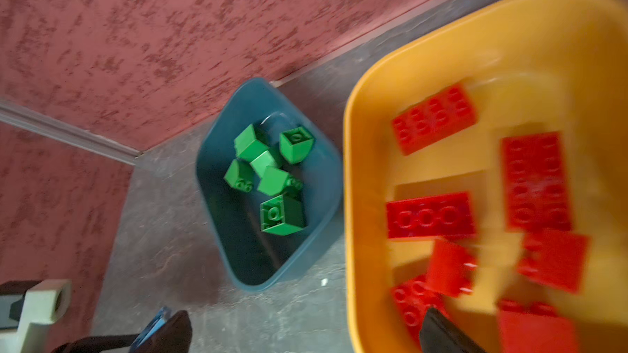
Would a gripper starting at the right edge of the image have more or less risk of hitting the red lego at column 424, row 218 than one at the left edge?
More
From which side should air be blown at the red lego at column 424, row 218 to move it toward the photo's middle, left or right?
Right
